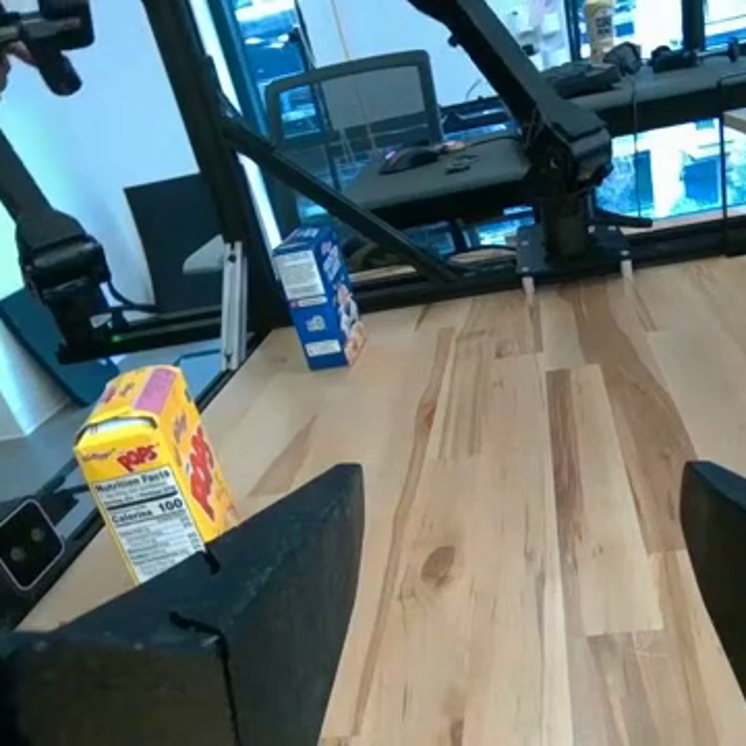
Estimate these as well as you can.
| the blue cereal box at <309, 257> maximum length (centimeters) | 13 |
